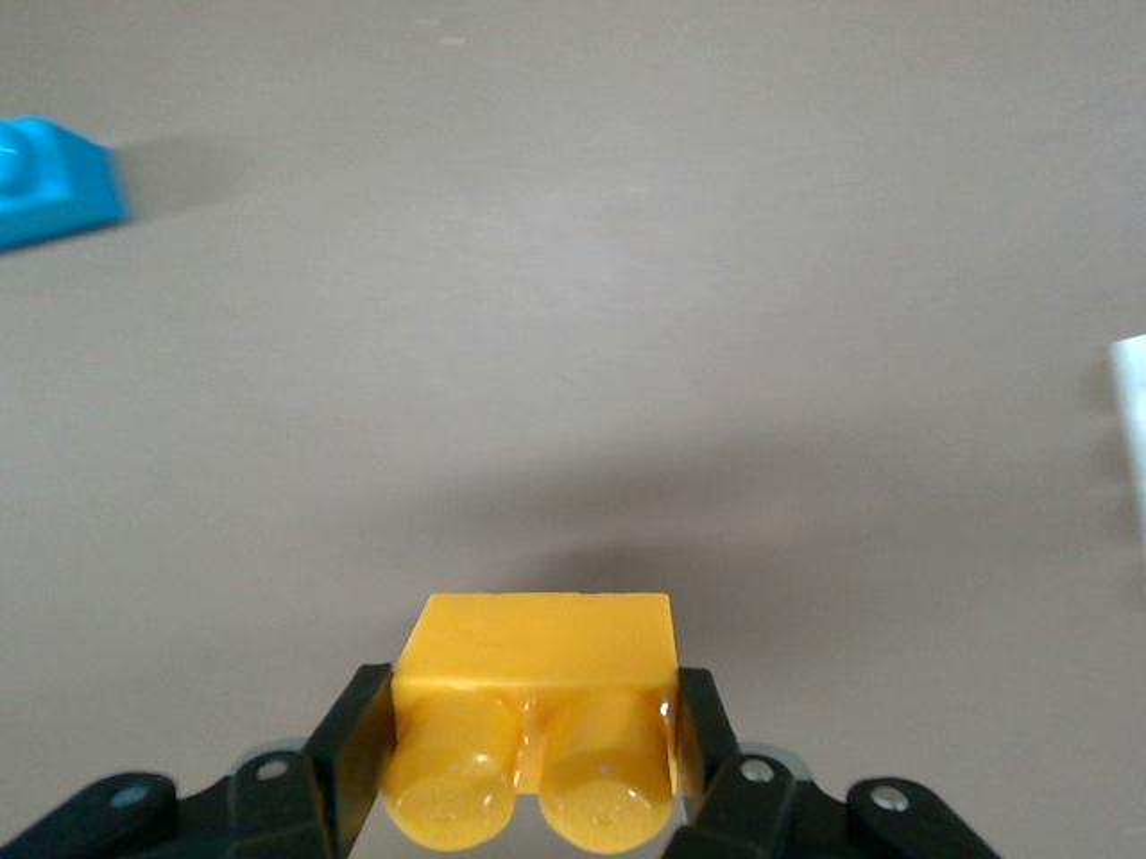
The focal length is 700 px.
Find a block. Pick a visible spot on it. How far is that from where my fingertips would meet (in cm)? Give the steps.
Where the fingertips would meet: pixel (535, 699), depth: about 16.4 cm
Block: pixel (527, 693), depth: about 14.1 cm
Ahead = object depth - fingertip depth = 14.1 - 16.4 = -2.3 cm
Right of the fingertips: about 0.0 cm
Down from the fingertips: about -1.0 cm
Distance = sqrt(ahead^2 + right^2 + down^2) = sqrt((-2.3)^2 + 0.0^2 + (-1.0)^2) = 2.5 cm
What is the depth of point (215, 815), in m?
0.106
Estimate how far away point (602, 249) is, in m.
0.304
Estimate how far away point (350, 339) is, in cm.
30.9
